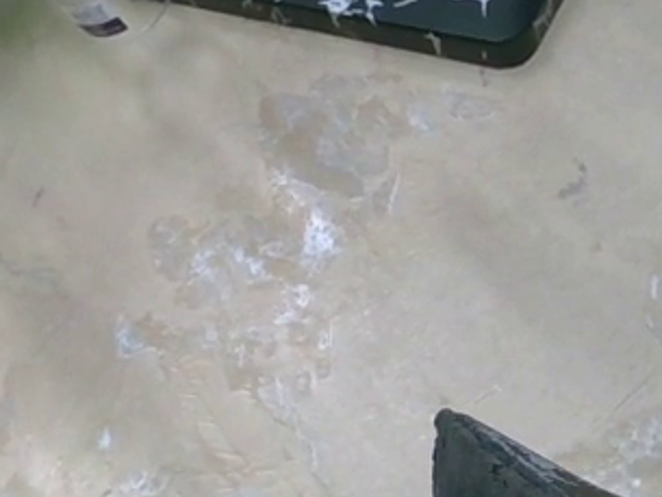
**Find the distance between the surface at (192, 231) and the camera. (in inches) Round it.**
It's roughly 18 in from the lens.

**In this image, is the surface at (159, 81) over 10 in away from the camera?**
yes

**Compute the depth of the surface at (222, 252) in camera coordinates. (in inches) Round it.**
It's about 17 in away.

**From where this photo was taken, how far away is the surface at (647, 326)? (in inches) Round it.**
Somewhere near 15 in.

